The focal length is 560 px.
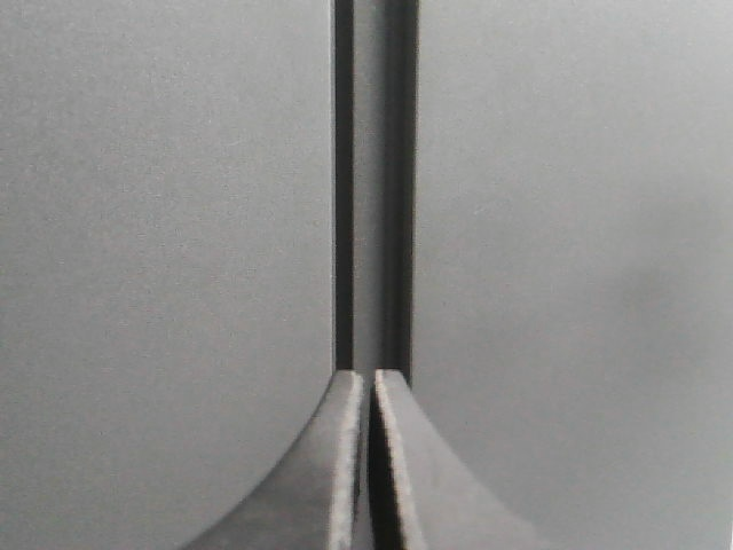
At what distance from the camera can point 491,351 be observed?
43.0 cm

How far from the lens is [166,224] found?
30.1 centimetres

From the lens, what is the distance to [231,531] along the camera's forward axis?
0.203 feet

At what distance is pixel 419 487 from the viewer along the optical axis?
73 mm

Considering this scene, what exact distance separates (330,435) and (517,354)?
37.8cm

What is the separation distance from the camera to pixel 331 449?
0.268ft

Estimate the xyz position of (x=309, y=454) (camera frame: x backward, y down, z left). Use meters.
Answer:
(-0.080, 0.029, 0.008)

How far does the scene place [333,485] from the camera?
0.239 ft

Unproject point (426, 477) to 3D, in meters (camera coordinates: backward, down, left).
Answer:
(-0.076, 0.030, -0.008)

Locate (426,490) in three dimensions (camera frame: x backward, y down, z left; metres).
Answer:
(-0.073, 0.030, -0.008)

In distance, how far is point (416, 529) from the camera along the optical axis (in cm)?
6.4

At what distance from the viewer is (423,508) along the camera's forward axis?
2.70 inches

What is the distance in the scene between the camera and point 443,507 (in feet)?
0.23
